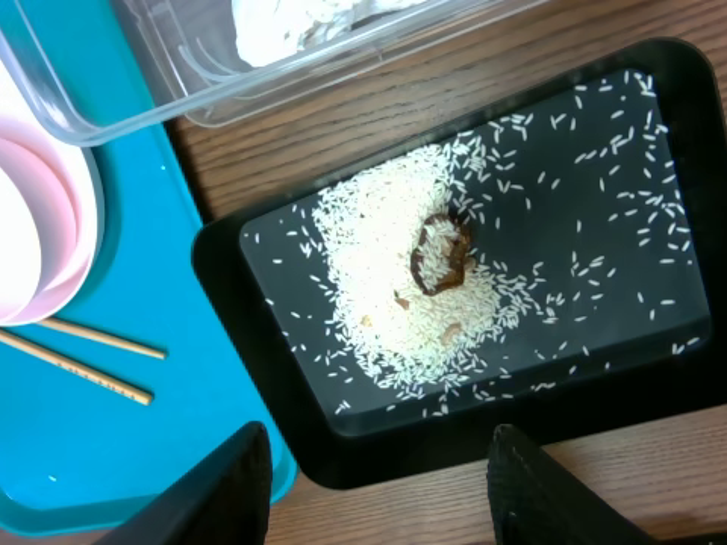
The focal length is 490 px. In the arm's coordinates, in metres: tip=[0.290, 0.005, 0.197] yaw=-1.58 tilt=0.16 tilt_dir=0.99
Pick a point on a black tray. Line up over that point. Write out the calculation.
Black tray: pixel (367, 445)
Where the gripper would land: (426, 221)
Error right in the picture ≈ -0.035 m
Error up in the picture ≈ -0.160 m
Picture right, in the arm's axes = (cos(yaw), sin(yaw)) = (cos(-1.58), sin(-1.58)) = (-0.009, -1.000)
Picture up, in the arm's axes = (-sin(yaw), cos(yaw)) = (1.000, -0.009)
Move = error right × picture right + error up × picture up = -0.035 × (-0.009, -1.000) + (-0.160) × (1.000, -0.009) = (-0.160, 0.036) m
Target = tip + move = (0.290, 0.005) + (-0.160, 0.036) = (0.130, 0.041) m
Length of the move = √((-0.160)² + 0.036²) = 0.164 m
Lined up already (within 0.02 m)? 0.164 ≥ 0.02, so no
